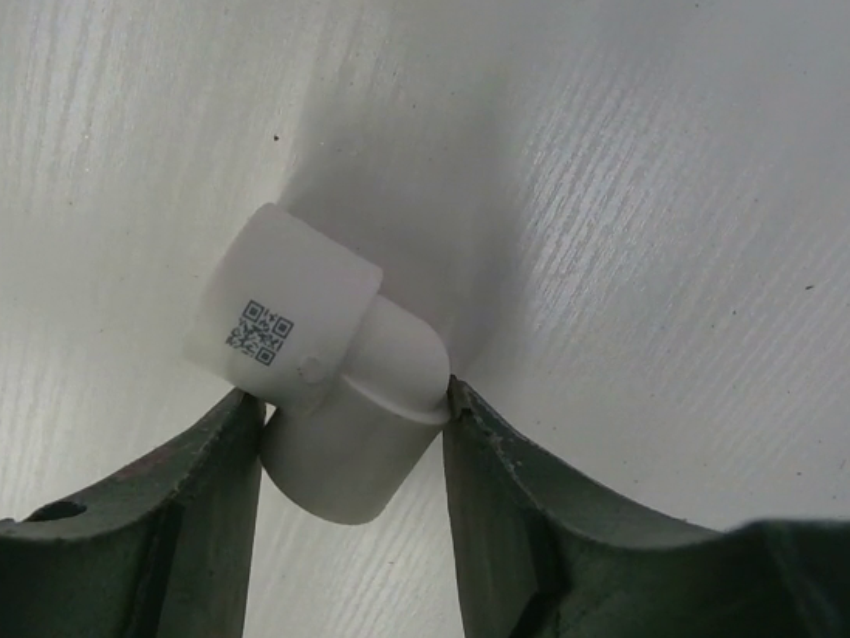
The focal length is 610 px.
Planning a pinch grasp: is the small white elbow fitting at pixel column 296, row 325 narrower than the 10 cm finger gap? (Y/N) Y.
